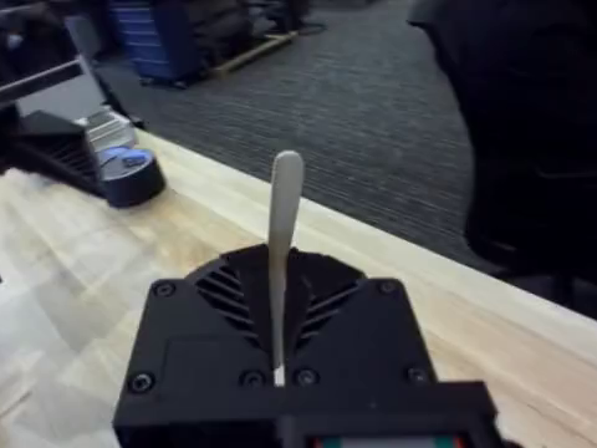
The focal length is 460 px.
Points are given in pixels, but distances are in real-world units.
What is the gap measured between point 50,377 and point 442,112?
265.0 cm

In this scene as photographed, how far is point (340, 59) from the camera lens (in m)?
3.825

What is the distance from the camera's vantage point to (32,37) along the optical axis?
1.594m

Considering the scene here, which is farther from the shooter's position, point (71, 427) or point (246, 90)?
point (246, 90)

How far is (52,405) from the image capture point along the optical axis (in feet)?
1.274

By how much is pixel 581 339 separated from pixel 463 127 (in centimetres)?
234.0

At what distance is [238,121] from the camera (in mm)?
3137

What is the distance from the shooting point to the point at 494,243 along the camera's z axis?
3.860 ft

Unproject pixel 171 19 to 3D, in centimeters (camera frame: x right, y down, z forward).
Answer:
(-107.6, -173.0, 376.2)

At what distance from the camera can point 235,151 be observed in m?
2.766

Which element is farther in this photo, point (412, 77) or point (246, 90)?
point (246, 90)

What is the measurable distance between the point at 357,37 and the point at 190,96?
166.2 centimetres

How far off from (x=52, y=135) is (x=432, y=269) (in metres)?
0.355

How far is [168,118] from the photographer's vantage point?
343.5 centimetres

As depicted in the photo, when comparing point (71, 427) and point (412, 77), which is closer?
point (71, 427)

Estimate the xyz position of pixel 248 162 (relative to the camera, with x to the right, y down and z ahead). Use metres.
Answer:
(-0.294, -0.359, 2.634)

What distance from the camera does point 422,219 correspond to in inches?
76.05

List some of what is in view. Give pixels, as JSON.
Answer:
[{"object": "spoon", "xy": [284, 237]}]
